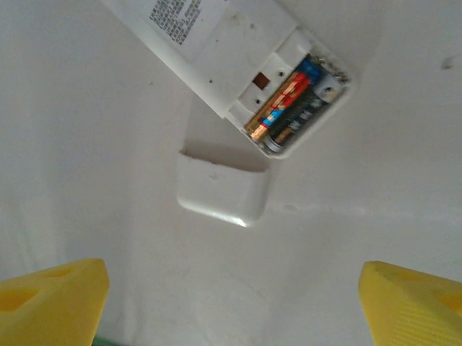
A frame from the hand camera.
Q: A person stands opposite the camera, facing it. Is 'reach left from the batteries @ x=290, y=109' the right advice for getting the open remote @ x=209, y=50?
A: No.
Q: If the photo were cut along a vertical line running between the batteries @ x=290, y=109 and the open remote @ x=209, y=50, which piece would hold the batteries @ x=290, y=109, the right or left one?
A: Right.
